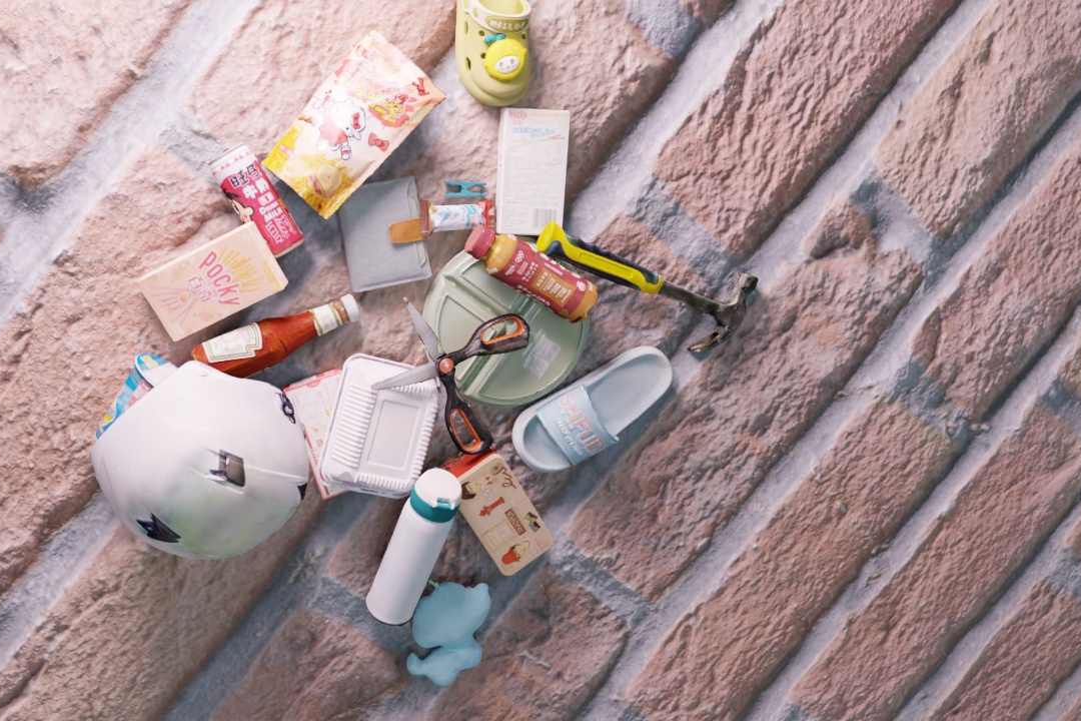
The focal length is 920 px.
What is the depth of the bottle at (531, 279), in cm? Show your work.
Edges: (469, 235), (591, 309)
Real size ≈ 17.9 cm
Size in the image = √((591 − 469)² + (309 − 235)²) = 143 px
Distance from the camera = focal length × real size / size in the image = 920 × 17.9 / 143 = 115.2 cm
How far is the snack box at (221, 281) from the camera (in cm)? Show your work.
Edges: (154, 312), (271, 252)
Real size ≈ 15.5 cm
Size in the image = √((271 − 154)² + (312 − 252)²) = 131 px
Distance from the camera = focal length × real size / size in the image = 920 × 15.5 / 131 = 108.9 cm
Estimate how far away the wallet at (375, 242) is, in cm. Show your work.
Edges: (374, 182), (392, 286)
Real size ≈ 13.0 cm
Size in the image = √((392 − 374)² + (286 − 182)²) = 106 px
Distance from the camera = focal length × real size / size in the image = 920 × 13.0 / 106 = 112.8 cm
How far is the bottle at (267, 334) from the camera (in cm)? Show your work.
Edges: (194, 359), (353, 296)
Real size ≈ 20.9 cm
Size in the image = √((353 − 194)² + (359 − 296)²) = 171 px
Distance from the camera = focal length × real size / size in the image = 920 × 20.9 / 171 = 112.4 cm
